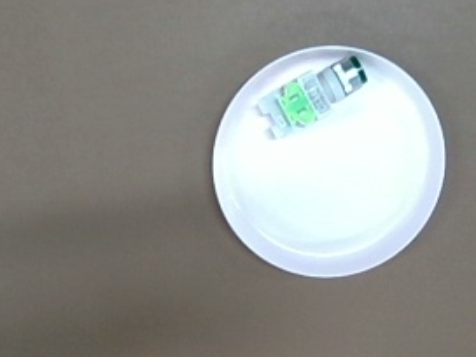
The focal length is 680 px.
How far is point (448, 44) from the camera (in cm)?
53.3
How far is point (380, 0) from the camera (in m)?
0.53
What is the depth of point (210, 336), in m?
0.59
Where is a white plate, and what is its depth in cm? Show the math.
Position in the image: (328, 198)
Endpoints: (212, 161), (443, 161)
Span in the image = 443 − 212 = 231 px
True span ≈ 18.5 cm
Depth = focal length × true span / span in the image = 680 × 18.5 / 231 = 54.5 cm
